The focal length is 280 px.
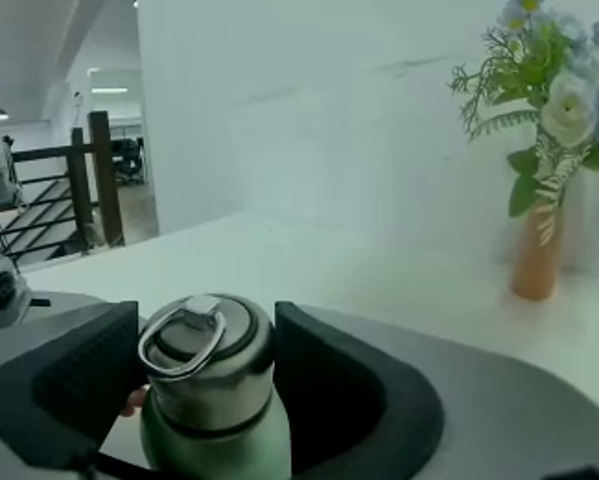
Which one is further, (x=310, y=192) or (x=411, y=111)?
(x=310, y=192)

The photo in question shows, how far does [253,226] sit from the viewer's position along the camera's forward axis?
61.7 cm

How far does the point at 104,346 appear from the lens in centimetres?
7.7

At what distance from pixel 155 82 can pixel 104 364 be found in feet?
3.627

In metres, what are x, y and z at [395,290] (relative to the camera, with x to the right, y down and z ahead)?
(0.122, 0.065, 0.376)

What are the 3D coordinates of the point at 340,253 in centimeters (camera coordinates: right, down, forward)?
(6.6, 2.3, 48.2)

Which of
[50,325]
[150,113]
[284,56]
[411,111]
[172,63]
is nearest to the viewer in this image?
[50,325]

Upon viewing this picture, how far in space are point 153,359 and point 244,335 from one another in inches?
1.39

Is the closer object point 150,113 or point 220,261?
point 220,261

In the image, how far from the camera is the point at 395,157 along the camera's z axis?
0.458 metres

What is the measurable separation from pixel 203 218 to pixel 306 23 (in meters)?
0.654

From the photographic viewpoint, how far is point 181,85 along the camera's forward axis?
74.7 cm

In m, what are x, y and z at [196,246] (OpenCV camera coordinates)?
(-0.191, 0.018, 0.508)

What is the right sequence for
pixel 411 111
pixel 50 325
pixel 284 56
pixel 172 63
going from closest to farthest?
pixel 50 325
pixel 411 111
pixel 284 56
pixel 172 63

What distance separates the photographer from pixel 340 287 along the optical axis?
15.30 inches

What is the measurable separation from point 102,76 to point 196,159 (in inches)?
173.24

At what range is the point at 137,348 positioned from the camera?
0.324ft

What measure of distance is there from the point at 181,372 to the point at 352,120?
0.480 meters

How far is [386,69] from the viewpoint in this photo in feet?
1.344

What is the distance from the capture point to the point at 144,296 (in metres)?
0.343

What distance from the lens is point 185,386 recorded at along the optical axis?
93 mm

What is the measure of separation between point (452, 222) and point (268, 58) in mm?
476

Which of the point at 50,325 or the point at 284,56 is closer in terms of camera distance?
the point at 50,325
